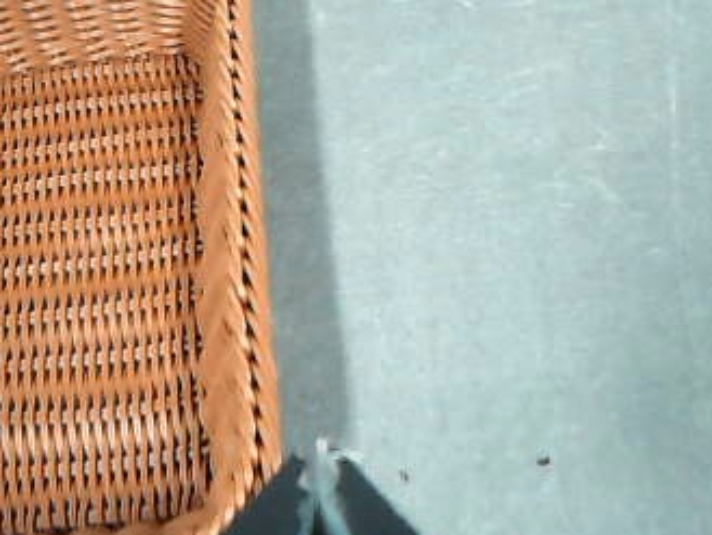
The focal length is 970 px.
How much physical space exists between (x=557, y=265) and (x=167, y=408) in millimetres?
170

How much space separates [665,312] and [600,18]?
0.15 meters

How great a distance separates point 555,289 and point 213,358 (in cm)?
14.4

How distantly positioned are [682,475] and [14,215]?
297 millimetres

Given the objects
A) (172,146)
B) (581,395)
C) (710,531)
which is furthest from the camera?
(172,146)

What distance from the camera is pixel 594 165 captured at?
430mm

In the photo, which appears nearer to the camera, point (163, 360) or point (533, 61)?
point (163, 360)

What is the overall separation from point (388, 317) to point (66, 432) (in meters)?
0.14

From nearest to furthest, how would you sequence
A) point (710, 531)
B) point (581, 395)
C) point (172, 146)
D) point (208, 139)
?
point (710, 531)
point (581, 395)
point (208, 139)
point (172, 146)

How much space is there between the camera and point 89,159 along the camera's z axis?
1.445 ft

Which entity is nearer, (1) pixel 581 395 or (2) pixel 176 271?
(1) pixel 581 395

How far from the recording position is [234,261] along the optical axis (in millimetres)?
348

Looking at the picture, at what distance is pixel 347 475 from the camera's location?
4.69 inches

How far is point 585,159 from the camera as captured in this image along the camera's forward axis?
0.43 meters

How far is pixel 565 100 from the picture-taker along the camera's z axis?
0.45m

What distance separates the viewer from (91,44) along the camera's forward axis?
1.485ft

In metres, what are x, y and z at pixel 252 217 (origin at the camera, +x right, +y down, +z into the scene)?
(-0.039, -0.019, 0.362)

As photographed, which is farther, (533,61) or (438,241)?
(533,61)

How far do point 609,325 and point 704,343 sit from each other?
3.6cm

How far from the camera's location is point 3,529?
0.36 m

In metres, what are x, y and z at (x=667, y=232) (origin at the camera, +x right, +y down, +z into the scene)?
(0.130, -0.014, 0.412)

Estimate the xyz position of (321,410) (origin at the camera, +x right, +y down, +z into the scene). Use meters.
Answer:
(-0.014, 0.057, 0.386)

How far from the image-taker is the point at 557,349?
392mm
